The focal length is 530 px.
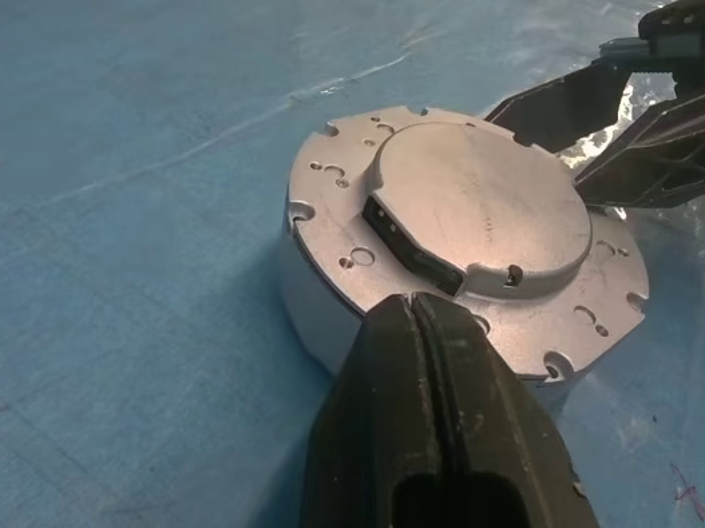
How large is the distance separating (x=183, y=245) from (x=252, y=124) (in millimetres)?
71

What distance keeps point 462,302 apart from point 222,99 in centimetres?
15.2

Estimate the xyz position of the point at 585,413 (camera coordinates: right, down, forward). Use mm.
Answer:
(61, 39, 136)

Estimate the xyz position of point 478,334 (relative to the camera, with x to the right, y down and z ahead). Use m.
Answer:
(0.018, 0.011, 0.076)

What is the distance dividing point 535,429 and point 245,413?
0.076m

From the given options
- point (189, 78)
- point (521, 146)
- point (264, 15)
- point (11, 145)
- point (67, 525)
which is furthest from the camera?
point (264, 15)

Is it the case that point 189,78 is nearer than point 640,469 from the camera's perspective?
No

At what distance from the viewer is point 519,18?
33.7 cm

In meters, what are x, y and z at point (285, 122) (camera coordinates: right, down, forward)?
(-0.027, -0.057, 0.211)

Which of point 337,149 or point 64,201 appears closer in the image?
point 337,149

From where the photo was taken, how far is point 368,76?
0.819 ft

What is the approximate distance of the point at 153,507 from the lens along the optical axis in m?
0.106

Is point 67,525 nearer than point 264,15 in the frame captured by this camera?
Yes

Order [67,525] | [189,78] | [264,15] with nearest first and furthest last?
[67,525], [189,78], [264,15]

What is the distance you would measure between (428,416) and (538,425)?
0.014 m

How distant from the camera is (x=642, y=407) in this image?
0.459 ft

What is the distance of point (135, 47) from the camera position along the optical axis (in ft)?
0.783

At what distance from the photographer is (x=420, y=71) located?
261 mm

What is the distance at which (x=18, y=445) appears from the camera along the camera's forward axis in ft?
0.361

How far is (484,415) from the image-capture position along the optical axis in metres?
0.064

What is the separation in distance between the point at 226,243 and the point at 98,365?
0.051m

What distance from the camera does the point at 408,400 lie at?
0.066 metres
